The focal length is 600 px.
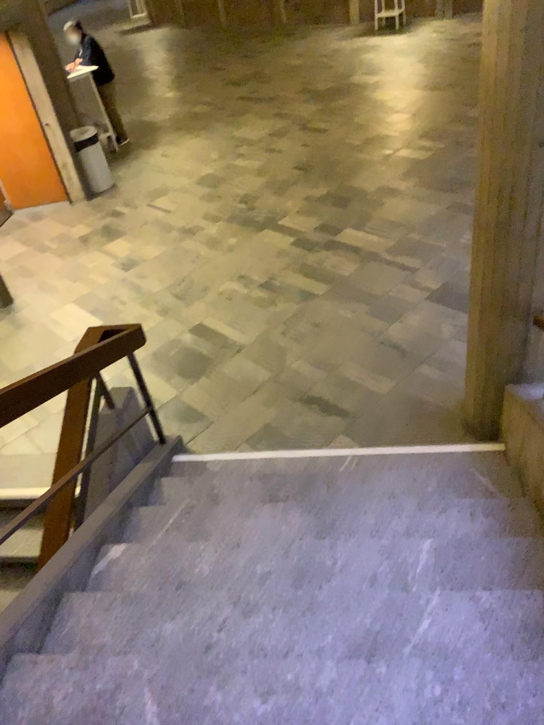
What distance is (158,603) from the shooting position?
2.28m

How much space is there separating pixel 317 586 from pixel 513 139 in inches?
76.6

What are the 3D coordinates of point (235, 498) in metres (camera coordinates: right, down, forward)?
(-0.18, 0.74, 3.12)

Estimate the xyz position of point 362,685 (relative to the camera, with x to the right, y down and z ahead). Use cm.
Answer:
(27, 97, 176)

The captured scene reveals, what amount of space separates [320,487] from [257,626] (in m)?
1.15

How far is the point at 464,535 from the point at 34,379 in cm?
190

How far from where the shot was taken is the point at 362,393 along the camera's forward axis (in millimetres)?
4105

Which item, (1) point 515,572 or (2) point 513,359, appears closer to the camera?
(1) point 515,572

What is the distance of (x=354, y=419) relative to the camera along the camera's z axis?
3.91 meters

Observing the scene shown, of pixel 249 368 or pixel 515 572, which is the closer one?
pixel 515 572

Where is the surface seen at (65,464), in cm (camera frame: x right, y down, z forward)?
(-100, 54, 294)

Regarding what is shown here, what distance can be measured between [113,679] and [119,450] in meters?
1.77

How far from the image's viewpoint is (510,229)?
8.83 ft

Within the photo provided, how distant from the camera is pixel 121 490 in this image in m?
3.16

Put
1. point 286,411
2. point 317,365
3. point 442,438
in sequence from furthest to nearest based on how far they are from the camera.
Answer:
point 317,365 > point 286,411 > point 442,438

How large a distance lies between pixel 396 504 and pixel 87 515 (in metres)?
1.49

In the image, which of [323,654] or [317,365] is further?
[317,365]

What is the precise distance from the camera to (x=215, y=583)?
2373 mm

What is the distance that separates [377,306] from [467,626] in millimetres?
3208

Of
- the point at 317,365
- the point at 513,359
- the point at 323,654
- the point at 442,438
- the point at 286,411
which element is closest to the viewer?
the point at 323,654

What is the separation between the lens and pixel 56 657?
2.06 m

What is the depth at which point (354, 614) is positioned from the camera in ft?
6.86

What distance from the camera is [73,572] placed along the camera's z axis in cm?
248
